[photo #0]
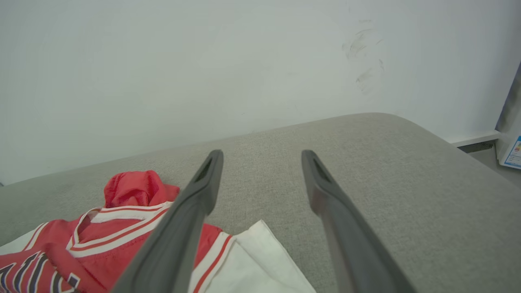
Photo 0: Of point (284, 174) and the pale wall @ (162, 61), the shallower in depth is point (284, 174).
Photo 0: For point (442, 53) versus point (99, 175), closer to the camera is point (99, 175).
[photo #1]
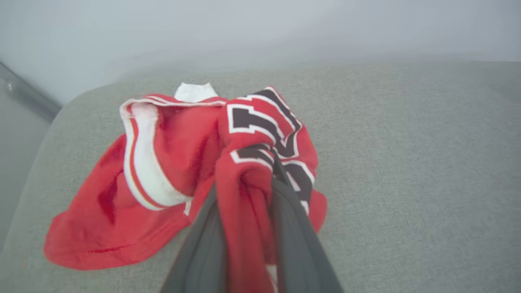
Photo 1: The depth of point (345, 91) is 0.302m.
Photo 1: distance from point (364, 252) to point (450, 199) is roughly 0.126m
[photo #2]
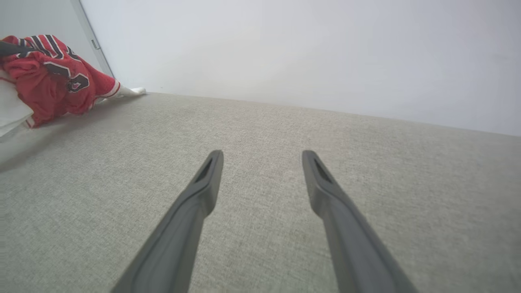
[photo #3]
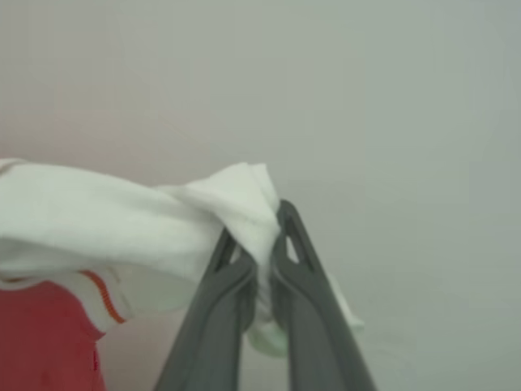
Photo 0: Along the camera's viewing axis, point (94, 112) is 0.586m out.
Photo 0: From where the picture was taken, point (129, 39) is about 0.499m away.
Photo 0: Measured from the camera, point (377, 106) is 0.612m away.
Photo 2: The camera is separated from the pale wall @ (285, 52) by 0.491m.
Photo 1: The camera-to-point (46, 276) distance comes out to 0.176m.
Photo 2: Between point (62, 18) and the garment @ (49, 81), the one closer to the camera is the garment @ (49, 81).
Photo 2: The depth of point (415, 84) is 0.414m.
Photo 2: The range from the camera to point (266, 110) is 0.344m.
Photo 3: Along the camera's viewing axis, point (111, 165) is 0.268m out.
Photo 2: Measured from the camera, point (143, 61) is 0.710m away.
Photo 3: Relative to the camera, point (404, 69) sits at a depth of 0.231m.
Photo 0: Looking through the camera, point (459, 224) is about 0.181m away.
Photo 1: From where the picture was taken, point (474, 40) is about 0.519m away.
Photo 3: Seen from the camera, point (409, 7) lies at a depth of 0.216m.
